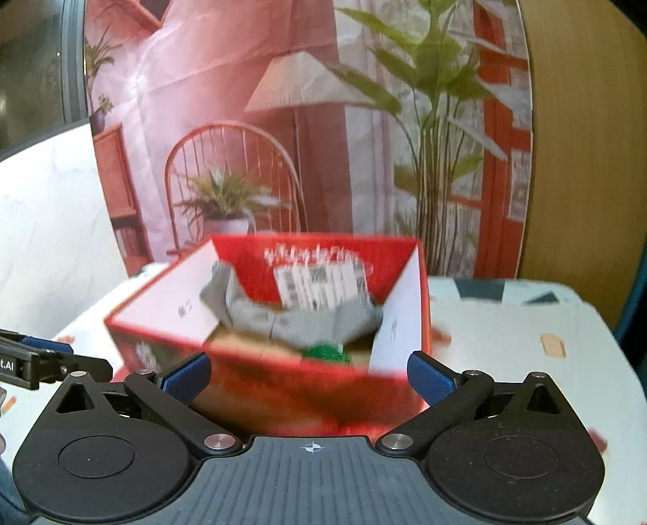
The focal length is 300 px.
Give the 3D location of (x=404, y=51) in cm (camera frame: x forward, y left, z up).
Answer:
(44.5, -18.9, 45.6)

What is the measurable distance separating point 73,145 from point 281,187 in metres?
0.977

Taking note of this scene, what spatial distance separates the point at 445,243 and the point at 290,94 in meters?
0.472

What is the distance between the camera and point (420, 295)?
265mm

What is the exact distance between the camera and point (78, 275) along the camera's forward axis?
1.025 m

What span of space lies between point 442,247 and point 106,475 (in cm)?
68.6

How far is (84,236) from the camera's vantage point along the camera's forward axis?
3.300ft

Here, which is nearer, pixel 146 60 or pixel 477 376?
pixel 477 376

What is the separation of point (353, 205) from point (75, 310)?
123.0 cm

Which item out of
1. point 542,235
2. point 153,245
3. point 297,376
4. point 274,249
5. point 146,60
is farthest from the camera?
point 153,245

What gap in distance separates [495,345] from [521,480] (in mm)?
390

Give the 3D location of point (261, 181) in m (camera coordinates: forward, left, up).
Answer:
(0.688, 0.113, 0.239)

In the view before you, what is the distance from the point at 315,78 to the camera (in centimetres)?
52.8

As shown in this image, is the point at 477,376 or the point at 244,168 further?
the point at 244,168

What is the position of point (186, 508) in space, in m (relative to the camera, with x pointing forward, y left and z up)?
(0.036, 0.020, -0.038)

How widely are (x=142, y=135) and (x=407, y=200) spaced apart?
29.71 inches

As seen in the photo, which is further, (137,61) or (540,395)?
(137,61)

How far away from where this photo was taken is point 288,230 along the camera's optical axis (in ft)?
2.404

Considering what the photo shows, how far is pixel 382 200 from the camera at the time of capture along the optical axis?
2.060ft

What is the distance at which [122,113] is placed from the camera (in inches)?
27.32

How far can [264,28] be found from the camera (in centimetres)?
48.9

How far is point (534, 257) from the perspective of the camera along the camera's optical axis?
0.539m

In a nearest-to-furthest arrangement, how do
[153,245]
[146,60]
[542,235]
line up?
[542,235] → [146,60] → [153,245]
